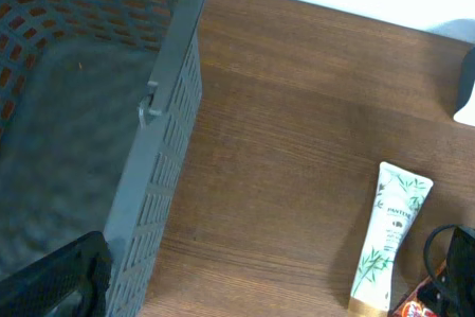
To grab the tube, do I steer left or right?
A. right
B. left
A
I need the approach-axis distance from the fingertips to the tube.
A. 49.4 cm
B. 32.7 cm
B
